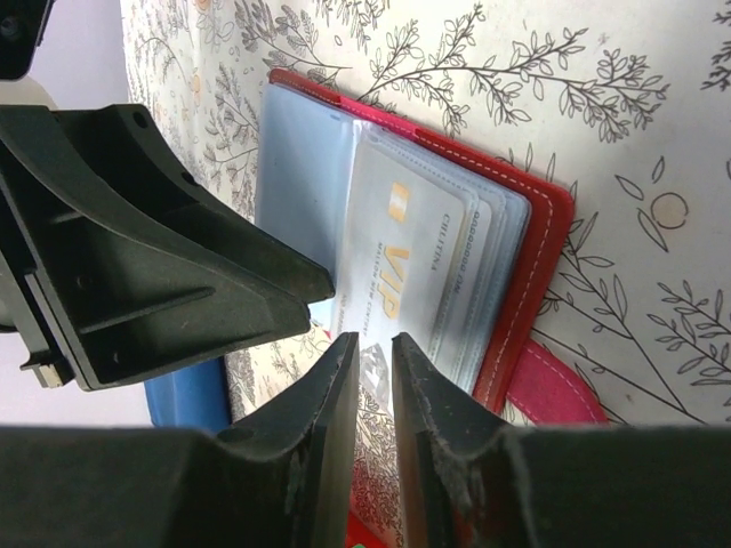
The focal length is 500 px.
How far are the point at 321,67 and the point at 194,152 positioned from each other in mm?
190

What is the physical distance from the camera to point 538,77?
0.118m

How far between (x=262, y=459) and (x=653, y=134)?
98 millimetres

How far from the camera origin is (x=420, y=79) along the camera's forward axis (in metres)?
0.152

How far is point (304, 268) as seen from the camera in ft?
0.662

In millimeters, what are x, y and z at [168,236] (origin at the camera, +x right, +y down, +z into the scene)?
(-68, -13, 172)

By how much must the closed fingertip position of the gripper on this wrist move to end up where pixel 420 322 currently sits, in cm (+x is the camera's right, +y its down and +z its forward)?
(1.5, -0.4, 0.9)

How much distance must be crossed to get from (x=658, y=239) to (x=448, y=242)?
0.054 m

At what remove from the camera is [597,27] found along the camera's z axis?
0.104 metres

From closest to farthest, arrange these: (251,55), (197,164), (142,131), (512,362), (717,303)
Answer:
(717,303), (512,362), (142,131), (251,55), (197,164)

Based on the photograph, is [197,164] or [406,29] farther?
[197,164]

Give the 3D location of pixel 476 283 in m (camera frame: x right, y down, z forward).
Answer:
(0.031, 0.003, 0.136)

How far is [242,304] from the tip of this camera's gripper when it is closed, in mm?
54

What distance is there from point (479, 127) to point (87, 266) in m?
0.142

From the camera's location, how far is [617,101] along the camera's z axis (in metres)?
0.103

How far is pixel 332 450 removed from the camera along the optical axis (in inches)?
2.93

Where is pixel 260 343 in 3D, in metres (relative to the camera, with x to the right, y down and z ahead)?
(-0.038, 0.025, 0.180)

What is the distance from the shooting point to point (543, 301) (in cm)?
12.8

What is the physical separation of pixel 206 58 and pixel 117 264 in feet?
0.593

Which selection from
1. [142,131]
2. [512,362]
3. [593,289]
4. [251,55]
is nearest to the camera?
[593,289]

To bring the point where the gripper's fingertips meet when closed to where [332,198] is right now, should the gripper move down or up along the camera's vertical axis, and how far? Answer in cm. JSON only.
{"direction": "up", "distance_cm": 4.9}

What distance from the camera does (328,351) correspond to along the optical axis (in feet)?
0.407

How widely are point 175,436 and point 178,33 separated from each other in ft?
1.226

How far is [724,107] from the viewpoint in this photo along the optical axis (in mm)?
87

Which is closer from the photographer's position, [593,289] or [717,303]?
[717,303]

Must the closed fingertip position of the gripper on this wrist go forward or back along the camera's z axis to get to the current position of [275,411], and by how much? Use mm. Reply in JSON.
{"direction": "back", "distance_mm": 64}

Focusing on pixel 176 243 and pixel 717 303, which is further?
pixel 176 243
